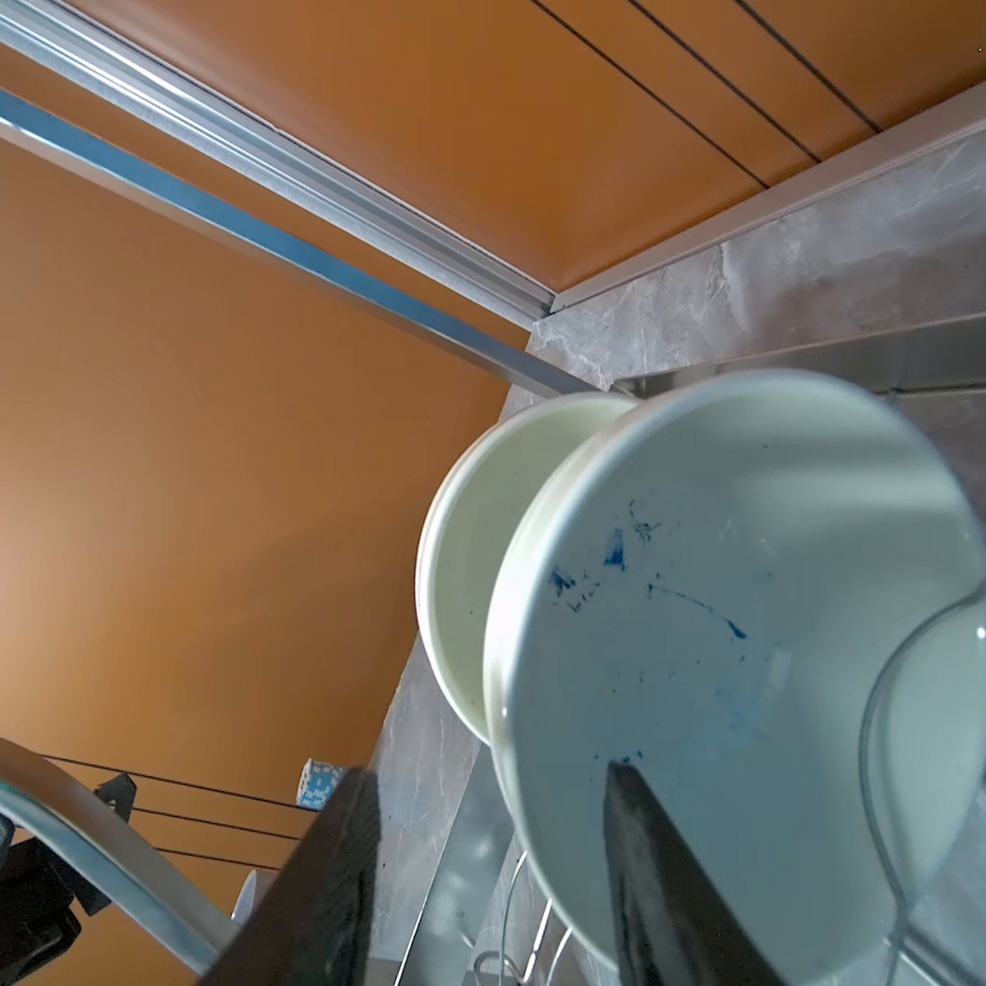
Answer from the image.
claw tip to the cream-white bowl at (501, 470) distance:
9 cm
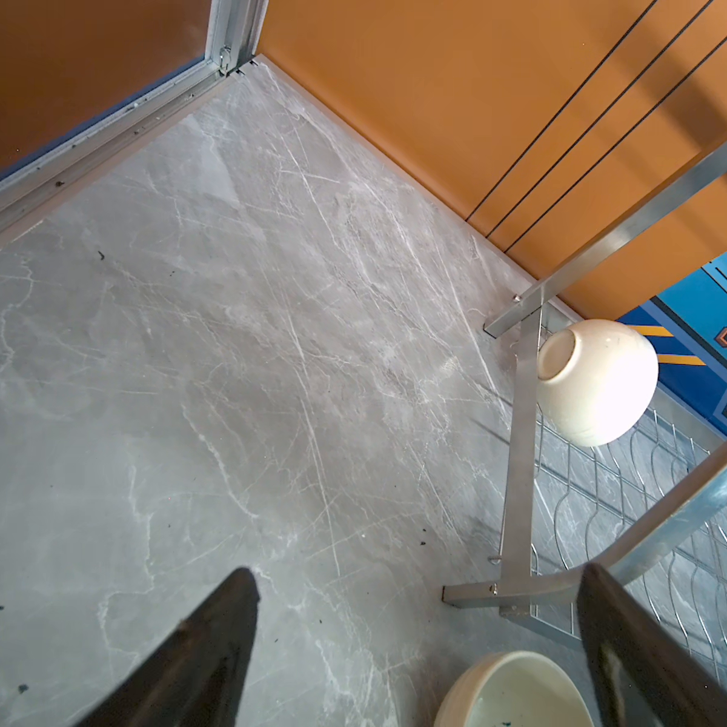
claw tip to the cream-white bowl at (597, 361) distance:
29 cm
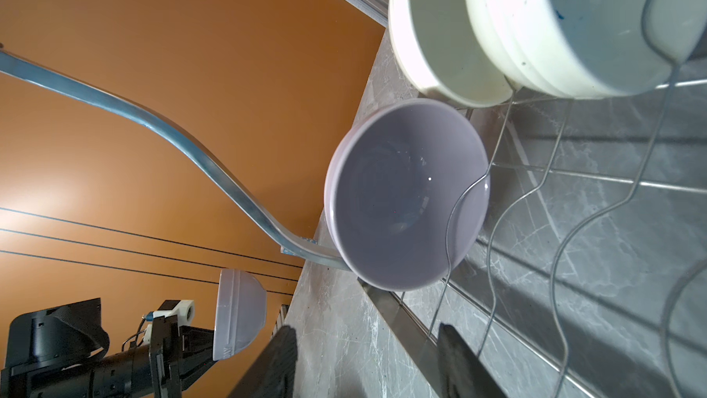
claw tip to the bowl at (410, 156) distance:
13 cm
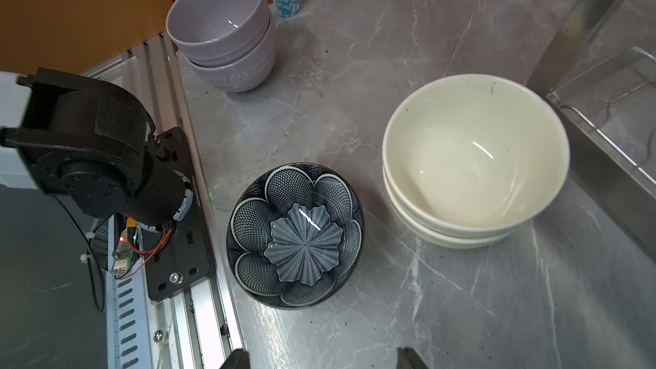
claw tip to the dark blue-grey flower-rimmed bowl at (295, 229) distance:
18 cm
